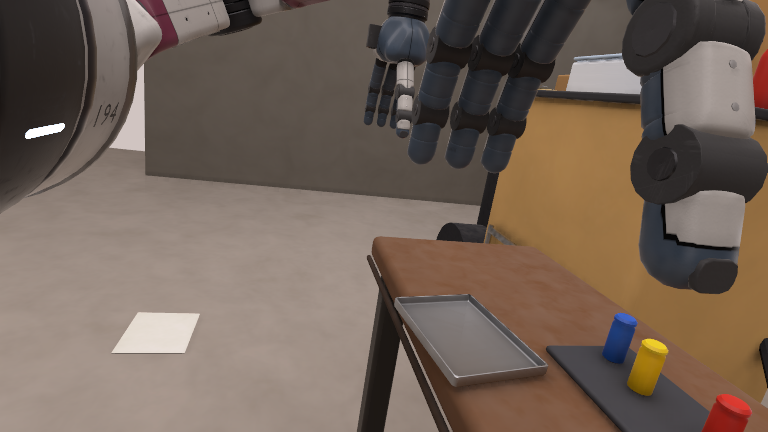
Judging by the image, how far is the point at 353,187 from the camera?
4.543 meters

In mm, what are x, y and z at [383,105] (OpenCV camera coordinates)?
(-1, -184, 700)

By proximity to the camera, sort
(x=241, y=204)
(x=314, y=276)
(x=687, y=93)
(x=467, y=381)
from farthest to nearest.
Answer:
(x=241, y=204) → (x=314, y=276) → (x=467, y=381) → (x=687, y=93)

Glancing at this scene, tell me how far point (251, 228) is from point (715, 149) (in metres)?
3.195

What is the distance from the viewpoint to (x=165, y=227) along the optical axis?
2.882 m

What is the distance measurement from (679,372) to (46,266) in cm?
265.3

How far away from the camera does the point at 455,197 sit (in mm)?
4828

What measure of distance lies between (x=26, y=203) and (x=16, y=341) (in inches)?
72.07

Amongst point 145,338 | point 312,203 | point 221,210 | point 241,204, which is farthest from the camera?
point 312,203

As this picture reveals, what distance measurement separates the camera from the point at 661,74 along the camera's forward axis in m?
0.102

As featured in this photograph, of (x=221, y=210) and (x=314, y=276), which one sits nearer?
(x=314, y=276)

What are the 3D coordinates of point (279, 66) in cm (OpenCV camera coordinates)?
(-100.3, -143.5, 402.8)

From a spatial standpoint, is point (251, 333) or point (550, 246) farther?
point (251, 333)

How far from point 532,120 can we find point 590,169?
0.387 metres

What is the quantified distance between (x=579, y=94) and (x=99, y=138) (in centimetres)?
130.9

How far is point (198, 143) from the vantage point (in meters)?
4.089

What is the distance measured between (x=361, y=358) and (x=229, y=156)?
3039 mm

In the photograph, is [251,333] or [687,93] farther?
[251,333]

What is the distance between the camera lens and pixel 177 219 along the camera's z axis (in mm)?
3062

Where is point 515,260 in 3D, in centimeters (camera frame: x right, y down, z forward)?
(27.5, 9.3, 87.8)

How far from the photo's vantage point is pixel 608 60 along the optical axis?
1487 mm

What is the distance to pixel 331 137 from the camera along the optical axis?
4.333 metres

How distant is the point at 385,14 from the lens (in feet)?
13.389
